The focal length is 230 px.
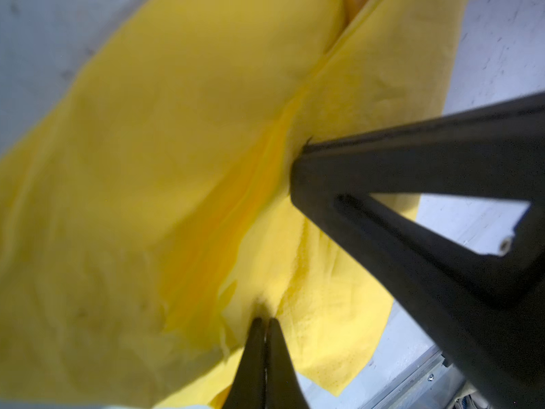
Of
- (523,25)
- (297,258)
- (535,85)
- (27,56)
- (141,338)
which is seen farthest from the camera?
(535,85)

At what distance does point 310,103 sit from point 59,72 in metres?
0.057

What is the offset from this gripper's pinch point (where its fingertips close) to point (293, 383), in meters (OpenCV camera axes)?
(0.008, -0.004, -0.031)

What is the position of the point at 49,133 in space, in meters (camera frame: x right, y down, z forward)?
(-0.044, -0.013, 0.043)

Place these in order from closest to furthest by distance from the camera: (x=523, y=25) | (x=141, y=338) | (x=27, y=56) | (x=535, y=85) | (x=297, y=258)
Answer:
1. (x=27, y=56)
2. (x=141, y=338)
3. (x=297, y=258)
4. (x=523, y=25)
5. (x=535, y=85)

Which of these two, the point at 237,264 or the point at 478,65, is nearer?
the point at 237,264

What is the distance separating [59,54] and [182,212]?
3.7 cm

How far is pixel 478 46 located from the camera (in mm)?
101

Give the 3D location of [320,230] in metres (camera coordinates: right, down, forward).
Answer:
(0.018, 0.009, 0.088)

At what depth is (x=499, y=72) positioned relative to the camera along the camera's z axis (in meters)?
0.117

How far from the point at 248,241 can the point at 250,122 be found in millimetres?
33

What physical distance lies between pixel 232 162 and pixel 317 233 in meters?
0.043

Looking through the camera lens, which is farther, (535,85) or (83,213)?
(535,85)

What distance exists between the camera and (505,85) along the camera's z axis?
12.5 centimetres

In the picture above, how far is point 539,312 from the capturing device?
50 millimetres

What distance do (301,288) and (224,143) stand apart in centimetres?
6.3

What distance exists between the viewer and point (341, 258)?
0.324 ft

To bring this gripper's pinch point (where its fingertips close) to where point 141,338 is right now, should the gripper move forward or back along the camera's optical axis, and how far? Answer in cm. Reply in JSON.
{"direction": "back", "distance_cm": 2.9}

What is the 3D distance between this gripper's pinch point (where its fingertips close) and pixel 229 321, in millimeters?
24

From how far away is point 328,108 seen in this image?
0.226 ft

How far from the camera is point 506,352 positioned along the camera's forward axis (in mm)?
50

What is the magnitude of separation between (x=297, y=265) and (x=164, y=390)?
0.060m

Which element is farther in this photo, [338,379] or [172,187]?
[338,379]

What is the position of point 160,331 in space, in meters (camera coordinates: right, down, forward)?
(-0.033, 0.035, 0.068)

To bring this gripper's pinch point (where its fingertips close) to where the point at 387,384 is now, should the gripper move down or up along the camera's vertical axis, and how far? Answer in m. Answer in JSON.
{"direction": "down", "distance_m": 0.117}

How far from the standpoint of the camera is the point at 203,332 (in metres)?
0.074

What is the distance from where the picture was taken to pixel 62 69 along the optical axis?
0.138 feet
